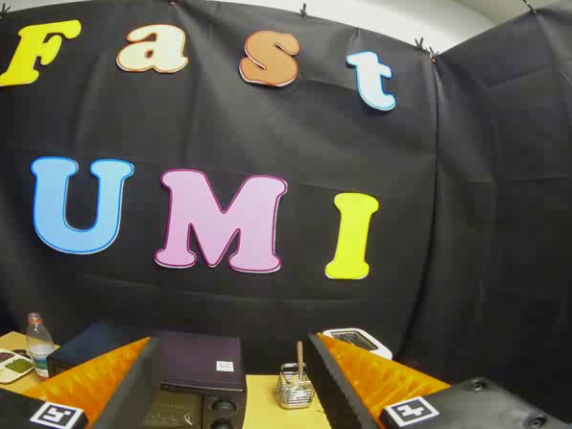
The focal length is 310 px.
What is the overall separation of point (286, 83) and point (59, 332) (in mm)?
1153

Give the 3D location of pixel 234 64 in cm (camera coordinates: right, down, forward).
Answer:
(-14.3, -52.7, 83.7)

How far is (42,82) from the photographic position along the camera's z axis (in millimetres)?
669

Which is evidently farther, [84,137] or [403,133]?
[403,133]

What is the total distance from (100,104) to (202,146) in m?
0.35

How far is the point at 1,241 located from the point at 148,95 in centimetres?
70.7

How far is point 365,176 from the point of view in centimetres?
95.3

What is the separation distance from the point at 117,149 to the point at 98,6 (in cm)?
69.2

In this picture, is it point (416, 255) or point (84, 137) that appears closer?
point (84, 137)

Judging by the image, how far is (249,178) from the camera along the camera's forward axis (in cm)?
85.4

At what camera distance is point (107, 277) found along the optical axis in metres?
0.75

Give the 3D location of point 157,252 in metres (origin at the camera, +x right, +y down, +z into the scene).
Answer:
(-0.347, 0.125, 0.791)

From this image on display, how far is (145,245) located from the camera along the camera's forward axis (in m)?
0.78

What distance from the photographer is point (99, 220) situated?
0.74 metres

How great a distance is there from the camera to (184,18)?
79.1 centimetres

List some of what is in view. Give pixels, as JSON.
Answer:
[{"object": "bottle", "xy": [38, 344]}, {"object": "black toaster oven", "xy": [196, 392]}, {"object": "divided dish", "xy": [1, 364]}, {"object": "small wire basket", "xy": [294, 392]}]

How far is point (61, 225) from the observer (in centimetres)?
71.2
